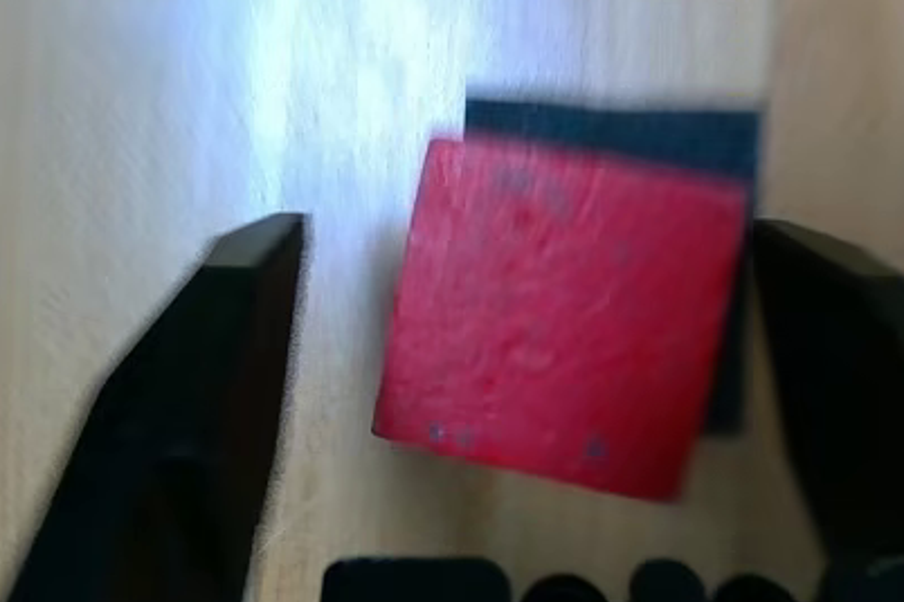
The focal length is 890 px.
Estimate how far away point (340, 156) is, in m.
0.17
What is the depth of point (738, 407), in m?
0.16
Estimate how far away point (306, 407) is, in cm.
16.6
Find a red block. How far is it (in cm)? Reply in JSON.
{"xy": [563, 295], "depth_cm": 12.2}
